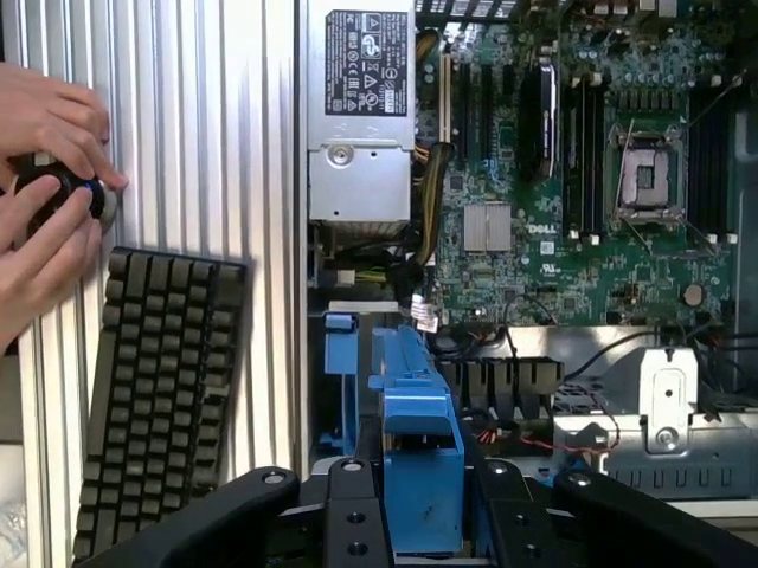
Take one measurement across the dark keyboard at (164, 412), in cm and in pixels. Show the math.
Real span ≈ 12.1 cm
Endpoints: (91, 403), (223, 420)
Span in pixels = √((223 − 91)² + (420 − 403)²) = 133 px
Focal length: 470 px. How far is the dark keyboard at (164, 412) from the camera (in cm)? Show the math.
Depth = focal length × real span ÷ span in pixels = 470 × 12.1 ÷ 133 = 42.8 cm
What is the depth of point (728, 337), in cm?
44.9
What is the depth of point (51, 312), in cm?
44.9
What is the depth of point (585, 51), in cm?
43.4
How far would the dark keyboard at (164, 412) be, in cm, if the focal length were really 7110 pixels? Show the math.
Depth = focal length × real span ÷ span in pixels = 7110 × 12.1 ÷ 133 = 646.8 cm
